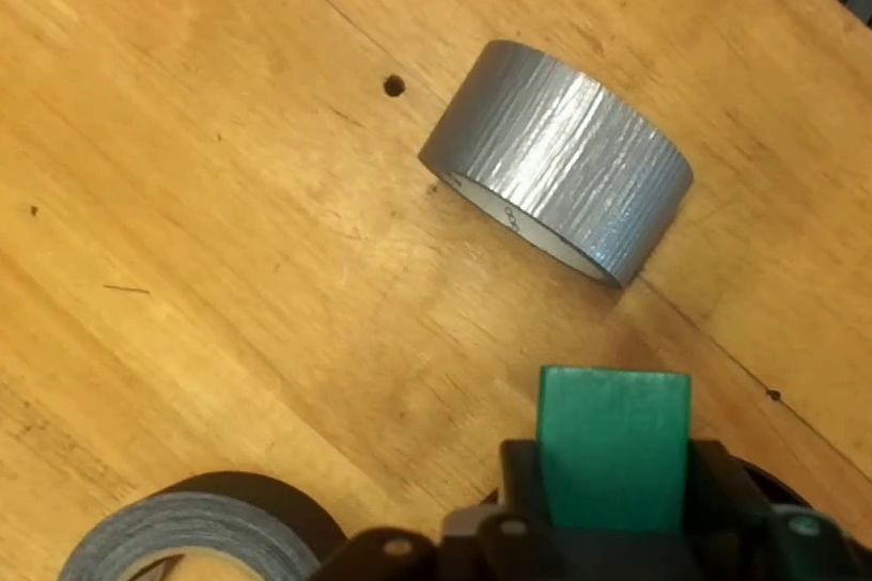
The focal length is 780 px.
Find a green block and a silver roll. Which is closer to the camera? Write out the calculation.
Green block: pixel (610, 412), depth ≈ 16.4 cm
Silver roll: pixel (548, 153), depth ≈ 26.7 cm
Comparison: 16.4 < 26.7
Answer: green block
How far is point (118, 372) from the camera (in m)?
0.375
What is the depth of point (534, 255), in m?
0.358
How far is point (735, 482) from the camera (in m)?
0.145
